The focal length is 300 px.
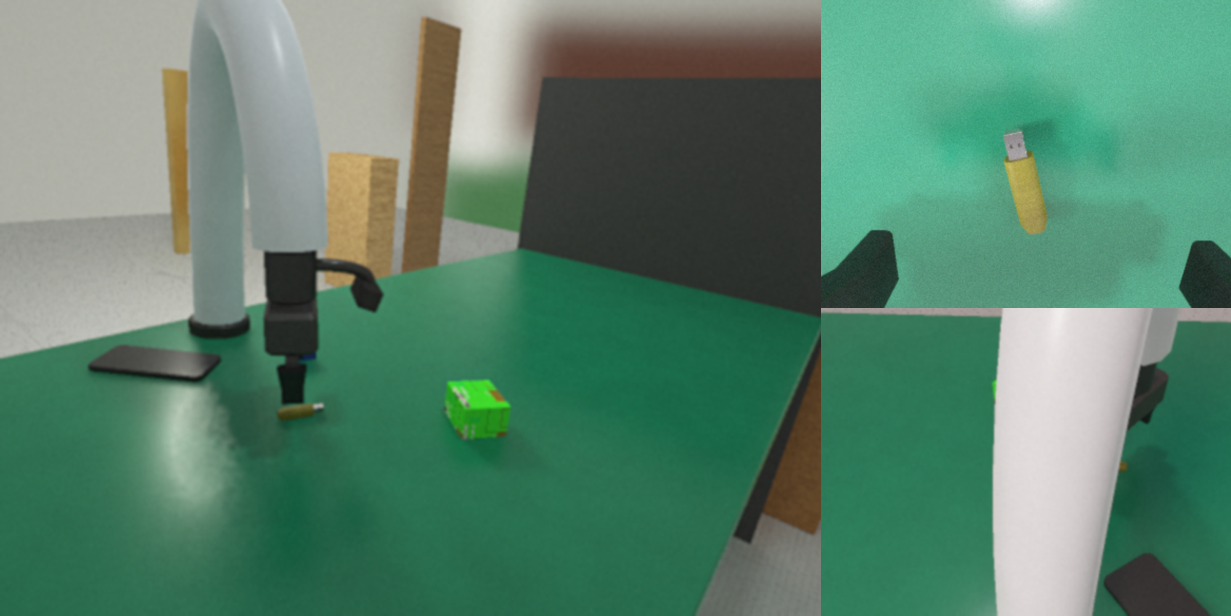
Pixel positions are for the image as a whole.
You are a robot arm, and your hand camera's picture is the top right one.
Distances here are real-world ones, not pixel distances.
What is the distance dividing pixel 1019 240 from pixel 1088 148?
61 millimetres

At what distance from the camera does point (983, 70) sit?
12.8 centimetres

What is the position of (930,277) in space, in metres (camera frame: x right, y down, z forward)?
(-0.053, 0.068, 0.166)

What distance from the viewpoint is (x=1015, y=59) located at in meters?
0.127

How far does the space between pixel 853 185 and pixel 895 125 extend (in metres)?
0.039

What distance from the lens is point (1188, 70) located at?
130 mm

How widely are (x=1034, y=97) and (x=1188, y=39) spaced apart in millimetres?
68

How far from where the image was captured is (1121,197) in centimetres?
15.2

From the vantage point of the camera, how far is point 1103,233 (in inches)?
6.25

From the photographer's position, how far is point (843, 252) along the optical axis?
159 millimetres

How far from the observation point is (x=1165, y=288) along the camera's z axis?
0.567 feet

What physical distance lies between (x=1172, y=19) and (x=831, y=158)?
163mm

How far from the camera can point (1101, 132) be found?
0.139 m

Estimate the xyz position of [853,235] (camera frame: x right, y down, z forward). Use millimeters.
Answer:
(-90, 42, 155)
